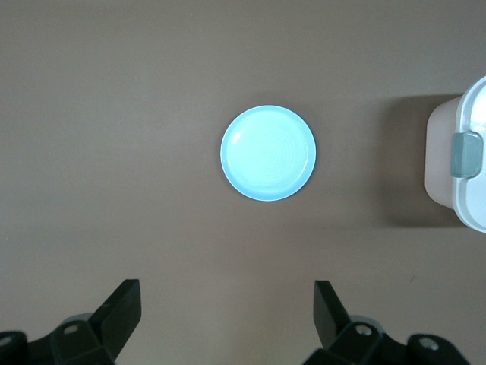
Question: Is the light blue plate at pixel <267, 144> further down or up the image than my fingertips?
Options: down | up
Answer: up

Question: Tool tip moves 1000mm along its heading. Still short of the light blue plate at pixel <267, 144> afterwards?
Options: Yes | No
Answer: No

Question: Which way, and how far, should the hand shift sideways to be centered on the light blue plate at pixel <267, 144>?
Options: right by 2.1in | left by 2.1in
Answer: right by 2.1in

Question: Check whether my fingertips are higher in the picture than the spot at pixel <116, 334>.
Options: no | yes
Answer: yes

